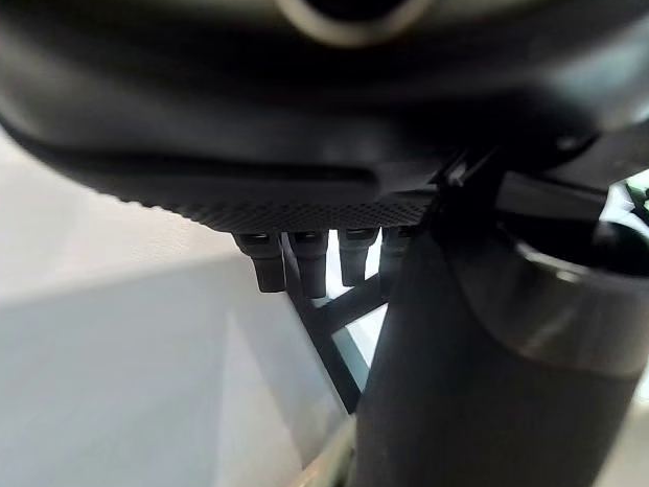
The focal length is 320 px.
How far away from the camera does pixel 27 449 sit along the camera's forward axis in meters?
0.134

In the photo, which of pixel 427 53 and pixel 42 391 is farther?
pixel 42 391

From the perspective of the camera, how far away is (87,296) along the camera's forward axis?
166 millimetres

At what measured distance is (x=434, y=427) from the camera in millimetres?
64

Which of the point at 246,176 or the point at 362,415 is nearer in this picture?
the point at 246,176

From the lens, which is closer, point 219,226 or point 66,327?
point 219,226

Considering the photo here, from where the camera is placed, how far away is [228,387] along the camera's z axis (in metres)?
0.190

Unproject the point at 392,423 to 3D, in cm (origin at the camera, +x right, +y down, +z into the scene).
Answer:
(1.6, 4.2, 7.2)

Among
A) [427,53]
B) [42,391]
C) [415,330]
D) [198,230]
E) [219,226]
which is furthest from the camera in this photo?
[198,230]

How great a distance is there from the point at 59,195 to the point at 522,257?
211 millimetres

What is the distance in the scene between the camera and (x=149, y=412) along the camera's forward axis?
164 mm

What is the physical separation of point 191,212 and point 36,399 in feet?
0.457

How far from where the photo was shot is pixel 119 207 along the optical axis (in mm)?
188

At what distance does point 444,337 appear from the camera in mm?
61

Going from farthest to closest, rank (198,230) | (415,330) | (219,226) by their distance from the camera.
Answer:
1. (198,230)
2. (219,226)
3. (415,330)

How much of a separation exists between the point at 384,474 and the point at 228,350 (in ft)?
0.476

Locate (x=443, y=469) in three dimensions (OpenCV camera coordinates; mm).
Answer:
(25, 48, 64)

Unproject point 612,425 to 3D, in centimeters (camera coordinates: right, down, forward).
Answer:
(5.3, 3.4, 5.4)

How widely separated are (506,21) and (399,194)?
0.123 feet

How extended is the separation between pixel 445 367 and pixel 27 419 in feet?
0.587

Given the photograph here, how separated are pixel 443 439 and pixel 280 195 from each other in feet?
0.201

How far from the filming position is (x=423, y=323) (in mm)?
65

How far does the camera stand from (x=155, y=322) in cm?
18.0
